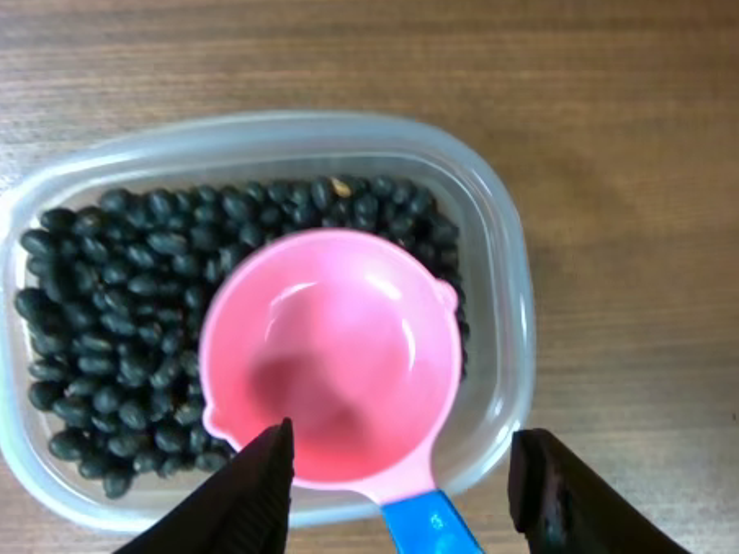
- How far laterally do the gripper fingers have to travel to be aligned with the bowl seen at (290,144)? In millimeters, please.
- It's 34 mm left.
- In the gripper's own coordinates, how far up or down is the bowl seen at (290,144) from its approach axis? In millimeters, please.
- It's 39 mm up.
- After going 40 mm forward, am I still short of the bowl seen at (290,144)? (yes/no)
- Yes.
